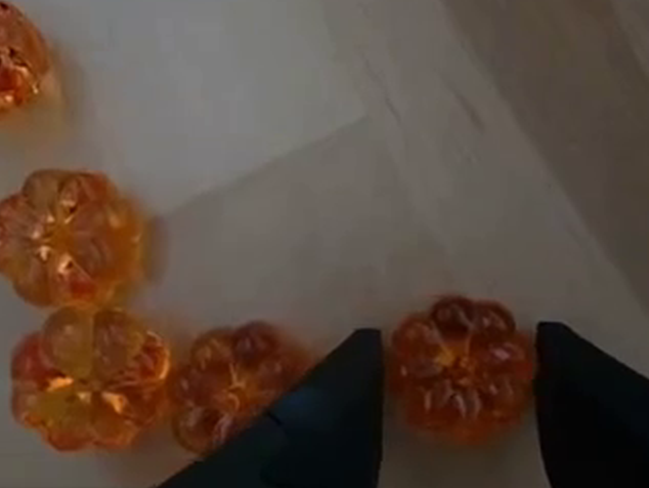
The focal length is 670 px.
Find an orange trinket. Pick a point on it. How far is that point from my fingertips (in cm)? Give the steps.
Where the fingertips would meet: pixel (453, 358), depth ≈ 10.9 cm
Orange trinket: pixel (459, 370), depth ≈ 10.3 cm
Ahead = object depth − fingertip depth = 10.3 − 10.9 = -0.6 cm
Right of the fingertips ≈ 0.0 cm
Down from the fingertips ≈ 0.1 cm
Total distance = √(ahead² + right² + down²) = √((-0.6)² + 0.0² + 0.1²) = 0.6 cm
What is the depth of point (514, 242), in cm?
11.3
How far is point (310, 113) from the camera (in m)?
0.12
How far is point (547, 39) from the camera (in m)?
0.12
